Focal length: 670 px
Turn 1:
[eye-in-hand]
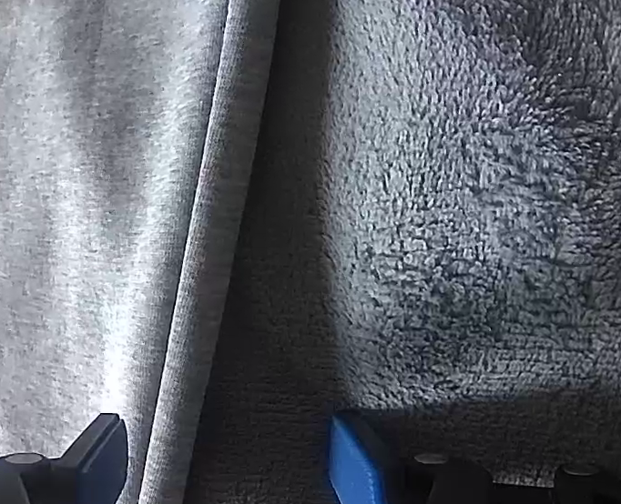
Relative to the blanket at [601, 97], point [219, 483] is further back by 52 mm.
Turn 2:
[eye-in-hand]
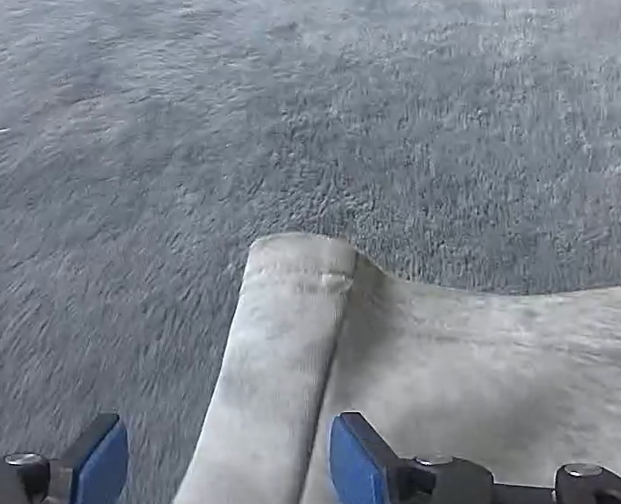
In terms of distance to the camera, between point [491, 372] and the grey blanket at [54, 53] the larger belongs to the grey blanket at [54, 53].
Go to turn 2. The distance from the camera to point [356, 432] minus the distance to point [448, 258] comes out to -119 mm.
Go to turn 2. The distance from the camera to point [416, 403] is 165 mm.
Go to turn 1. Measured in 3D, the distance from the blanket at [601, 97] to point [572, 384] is 49 mm.
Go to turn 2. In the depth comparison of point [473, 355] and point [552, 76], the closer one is point [473, 355].
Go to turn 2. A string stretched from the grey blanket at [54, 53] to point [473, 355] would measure 237 mm.
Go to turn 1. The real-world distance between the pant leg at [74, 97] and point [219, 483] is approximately 117 mm.
